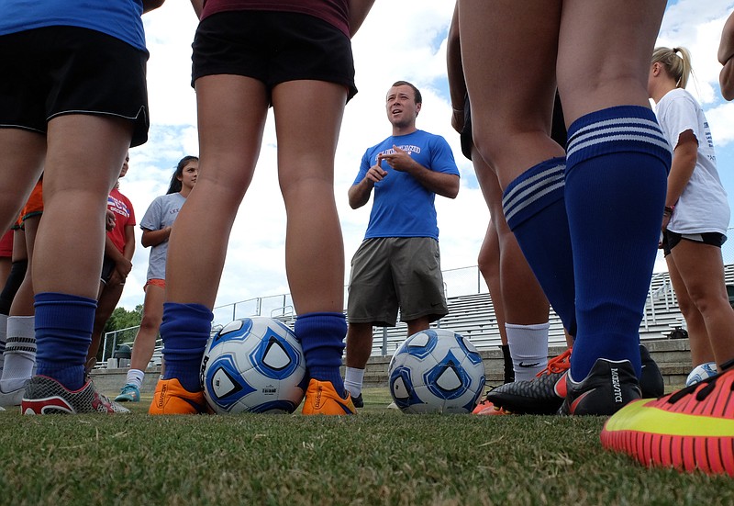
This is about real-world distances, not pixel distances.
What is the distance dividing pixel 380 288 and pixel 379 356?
723 centimetres

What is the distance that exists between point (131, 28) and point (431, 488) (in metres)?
2.18

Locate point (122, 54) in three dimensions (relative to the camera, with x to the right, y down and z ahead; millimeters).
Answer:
(-878, -712, 2203)

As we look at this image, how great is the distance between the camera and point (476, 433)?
117 centimetres

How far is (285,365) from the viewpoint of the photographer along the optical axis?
200 centimetres

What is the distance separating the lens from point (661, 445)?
2.41 ft

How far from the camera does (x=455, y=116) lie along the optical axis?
264 centimetres

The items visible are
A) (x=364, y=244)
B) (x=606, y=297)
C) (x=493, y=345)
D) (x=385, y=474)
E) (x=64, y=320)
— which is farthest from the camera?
(x=493, y=345)

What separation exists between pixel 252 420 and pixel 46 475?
87 centimetres

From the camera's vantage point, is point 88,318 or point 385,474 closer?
point 385,474

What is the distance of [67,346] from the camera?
202 cm

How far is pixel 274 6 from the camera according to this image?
214 centimetres

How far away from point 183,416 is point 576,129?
1.27 meters

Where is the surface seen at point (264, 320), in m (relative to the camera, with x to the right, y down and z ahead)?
(-0.36, 0.24, 2.16)

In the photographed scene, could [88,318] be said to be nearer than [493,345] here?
Yes

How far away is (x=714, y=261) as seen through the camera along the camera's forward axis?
117 inches

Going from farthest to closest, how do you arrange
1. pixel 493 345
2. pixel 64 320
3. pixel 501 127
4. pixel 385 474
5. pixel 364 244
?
pixel 493 345, pixel 364 244, pixel 64 320, pixel 501 127, pixel 385 474

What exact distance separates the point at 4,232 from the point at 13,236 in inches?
86.0

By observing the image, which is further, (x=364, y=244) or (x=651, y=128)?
(x=364, y=244)

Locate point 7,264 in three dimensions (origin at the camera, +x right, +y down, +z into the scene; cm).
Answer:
(-254, 8, 434)

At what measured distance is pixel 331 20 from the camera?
2.23 meters

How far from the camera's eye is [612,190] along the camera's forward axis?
1.26 meters

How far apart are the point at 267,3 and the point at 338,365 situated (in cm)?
128
